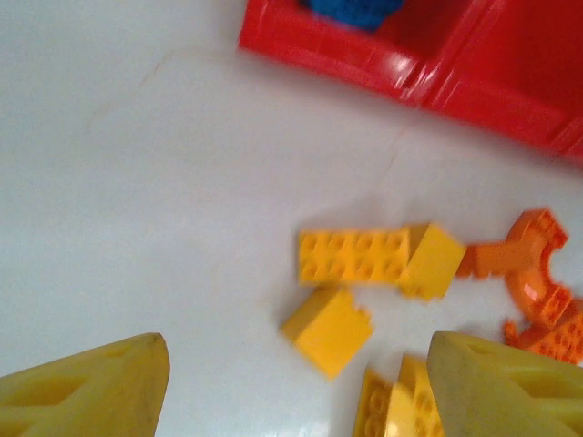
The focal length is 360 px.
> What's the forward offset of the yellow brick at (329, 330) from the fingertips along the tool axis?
Around 7.8 cm to go.
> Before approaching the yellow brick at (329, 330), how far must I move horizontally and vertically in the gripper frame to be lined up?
The gripper should go 1.8 cm right and 6.5 cm down.
